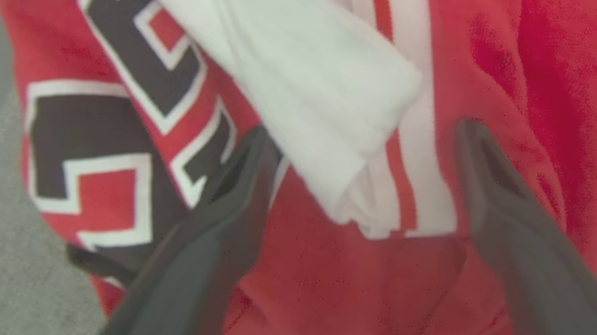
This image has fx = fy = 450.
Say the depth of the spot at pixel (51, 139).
The camera's distance to the spot at pixel (51, 139) comes out to 11.0 centimetres.

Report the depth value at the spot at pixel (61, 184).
The distance from the camera to the spot at pixel (61, 184) is 10.9 centimetres.

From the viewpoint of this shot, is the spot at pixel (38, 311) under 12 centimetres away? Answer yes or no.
no

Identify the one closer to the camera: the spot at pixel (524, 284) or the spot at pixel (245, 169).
From the camera's viewpoint, the closer of the spot at pixel (524, 284) and the spot at pixel (245, 169) is the spot at pixel (524, 284).

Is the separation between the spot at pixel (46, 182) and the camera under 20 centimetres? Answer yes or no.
yes

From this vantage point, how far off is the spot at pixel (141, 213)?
From the lens, the spot at pixel (141, 213) is about 10.8 centimetres away.

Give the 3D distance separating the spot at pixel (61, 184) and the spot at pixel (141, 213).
Measured in 3D, the distance from the spot at pixel (61, 184) to the spot at pixel (141, 213) is 1.8 centimetres.

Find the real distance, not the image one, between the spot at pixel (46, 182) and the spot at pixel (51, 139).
The spot at pixel (51, 139) lies at a distance from the spot at pixel (46, 182) of about 0.9 centimetres.

